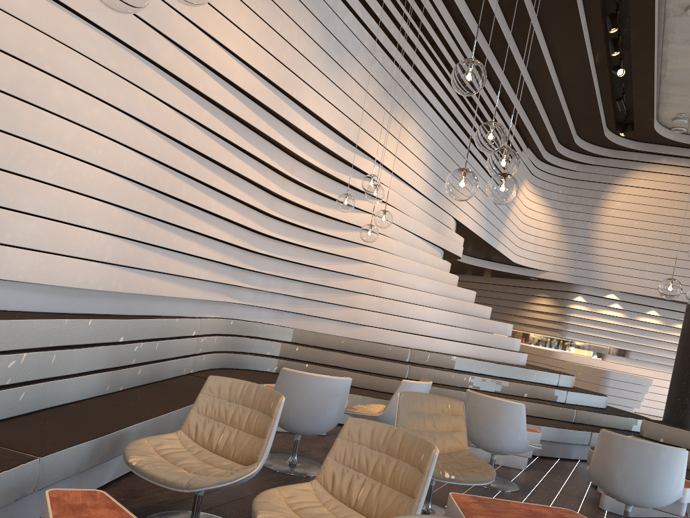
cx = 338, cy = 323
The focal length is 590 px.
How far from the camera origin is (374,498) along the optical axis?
8.84ft

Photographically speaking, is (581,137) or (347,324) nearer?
(347,324)

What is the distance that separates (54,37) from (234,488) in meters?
2.74

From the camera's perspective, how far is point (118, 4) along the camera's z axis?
1.56m

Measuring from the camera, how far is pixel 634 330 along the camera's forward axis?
1403 cm

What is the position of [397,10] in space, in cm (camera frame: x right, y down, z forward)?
(62, -328, 623)

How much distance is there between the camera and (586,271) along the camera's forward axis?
13.5m

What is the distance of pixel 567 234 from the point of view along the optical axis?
1359 centimetres

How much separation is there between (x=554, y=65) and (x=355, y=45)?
559 cm

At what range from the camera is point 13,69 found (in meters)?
2.88

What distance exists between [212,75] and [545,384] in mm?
5664

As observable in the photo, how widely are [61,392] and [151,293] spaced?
1.11m

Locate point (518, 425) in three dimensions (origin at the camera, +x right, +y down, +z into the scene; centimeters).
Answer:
(148, 84, 488)

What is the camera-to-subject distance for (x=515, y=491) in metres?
5.02

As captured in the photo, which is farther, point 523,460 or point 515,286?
point 515,286

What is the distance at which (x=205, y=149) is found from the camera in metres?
4.32

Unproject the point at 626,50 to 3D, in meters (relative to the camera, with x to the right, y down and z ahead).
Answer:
(4.60, -4.35, 9.47)

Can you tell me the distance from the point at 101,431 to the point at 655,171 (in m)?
13.5

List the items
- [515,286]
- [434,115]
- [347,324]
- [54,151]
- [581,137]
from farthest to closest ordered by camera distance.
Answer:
[515,286] → [581,137] → [434,115] → [347,324] → [54,151]

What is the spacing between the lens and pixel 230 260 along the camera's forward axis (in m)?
5.47

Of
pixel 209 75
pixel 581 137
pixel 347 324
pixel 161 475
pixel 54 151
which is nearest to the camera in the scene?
pixel 161 475

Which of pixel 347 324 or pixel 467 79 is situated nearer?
pixel 467 79

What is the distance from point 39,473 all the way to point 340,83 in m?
4.29
